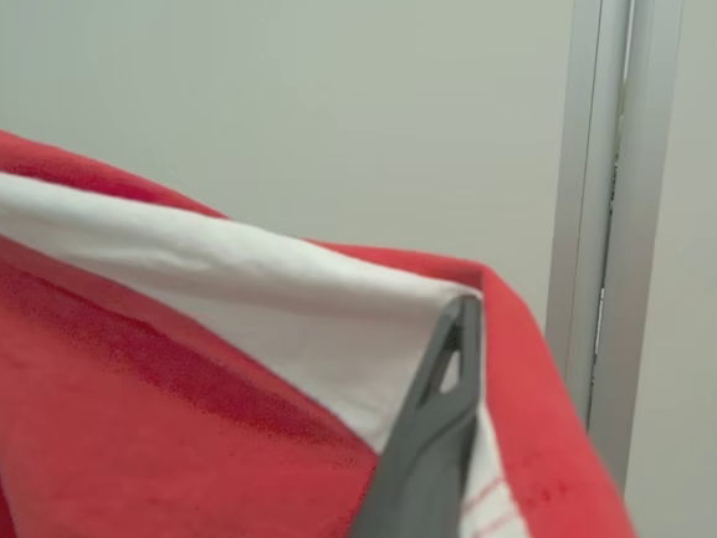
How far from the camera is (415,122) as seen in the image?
1.404 feet

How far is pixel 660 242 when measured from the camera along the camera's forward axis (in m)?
0.35

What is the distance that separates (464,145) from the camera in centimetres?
41.2

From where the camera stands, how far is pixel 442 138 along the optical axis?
41.9 cm

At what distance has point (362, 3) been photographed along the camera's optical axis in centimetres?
43.7

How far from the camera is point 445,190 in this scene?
1.387 ft

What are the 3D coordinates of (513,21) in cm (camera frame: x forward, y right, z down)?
(38.5, 9.9, -16.0)

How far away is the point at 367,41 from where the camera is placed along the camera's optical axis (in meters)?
0.44

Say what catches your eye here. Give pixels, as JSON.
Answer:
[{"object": "garment", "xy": [136, 436]}]

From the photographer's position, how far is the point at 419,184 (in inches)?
16.99
